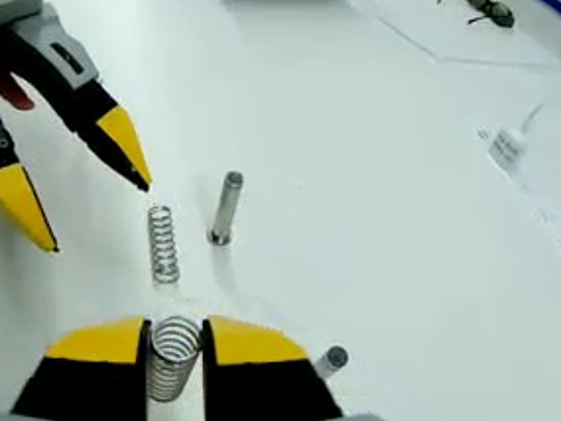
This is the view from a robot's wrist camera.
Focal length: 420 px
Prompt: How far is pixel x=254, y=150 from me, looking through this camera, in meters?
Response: 0.342 meters

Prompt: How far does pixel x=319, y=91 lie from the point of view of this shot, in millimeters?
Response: 427 millimeters

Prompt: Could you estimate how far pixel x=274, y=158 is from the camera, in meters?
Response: 0.342 meters

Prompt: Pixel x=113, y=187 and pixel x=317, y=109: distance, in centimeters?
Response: 21.7 centimeters

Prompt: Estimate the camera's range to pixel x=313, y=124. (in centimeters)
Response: 38.5 centimeters

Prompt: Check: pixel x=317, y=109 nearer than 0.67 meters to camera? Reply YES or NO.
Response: YES

